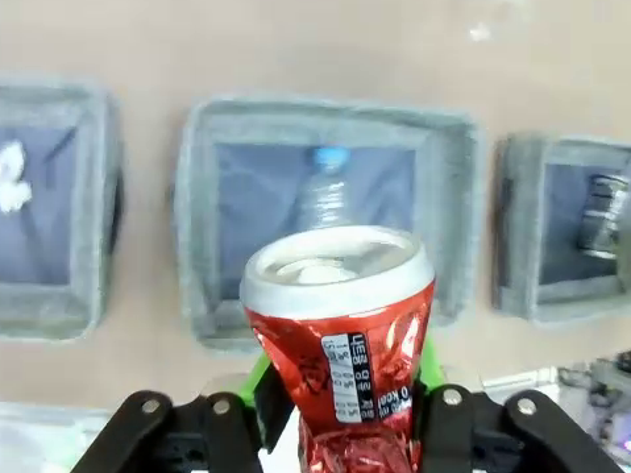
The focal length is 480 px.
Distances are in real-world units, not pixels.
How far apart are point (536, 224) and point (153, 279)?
40.6 cm

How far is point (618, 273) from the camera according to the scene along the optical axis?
0.624 meters

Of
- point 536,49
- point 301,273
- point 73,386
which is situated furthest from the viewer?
point 536,49

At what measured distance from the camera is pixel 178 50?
436mm

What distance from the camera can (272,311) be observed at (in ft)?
0.337

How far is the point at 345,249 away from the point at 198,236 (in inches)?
13.70

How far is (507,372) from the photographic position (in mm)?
595

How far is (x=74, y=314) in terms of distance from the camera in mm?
427

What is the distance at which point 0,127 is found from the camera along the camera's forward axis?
1.284 feet

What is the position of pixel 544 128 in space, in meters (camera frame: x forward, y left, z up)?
(0.566, -0.301, 0.140)

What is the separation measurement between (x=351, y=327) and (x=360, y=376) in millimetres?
15

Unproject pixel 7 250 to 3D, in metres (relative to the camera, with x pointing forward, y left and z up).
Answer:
(0.411, 0.310, -0.017)

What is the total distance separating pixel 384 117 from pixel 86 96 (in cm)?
28.1

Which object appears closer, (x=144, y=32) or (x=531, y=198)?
(x=144, y=32)

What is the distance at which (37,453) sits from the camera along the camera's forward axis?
0.556 m

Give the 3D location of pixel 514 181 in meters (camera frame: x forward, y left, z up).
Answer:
(0.518, -0.230, 0.063)

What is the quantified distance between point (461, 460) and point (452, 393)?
0.023 metres

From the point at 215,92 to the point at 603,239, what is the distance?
0.521 metres

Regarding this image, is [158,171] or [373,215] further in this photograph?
[373,215]

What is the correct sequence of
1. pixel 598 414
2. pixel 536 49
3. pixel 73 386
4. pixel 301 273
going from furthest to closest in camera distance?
pixel 598 414, pixel 536 49, pixel 73 386, pixel 301 273

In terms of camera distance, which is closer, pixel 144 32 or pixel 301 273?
pixel 301 273

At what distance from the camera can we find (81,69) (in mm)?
412

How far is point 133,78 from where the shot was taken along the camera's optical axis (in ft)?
1.406
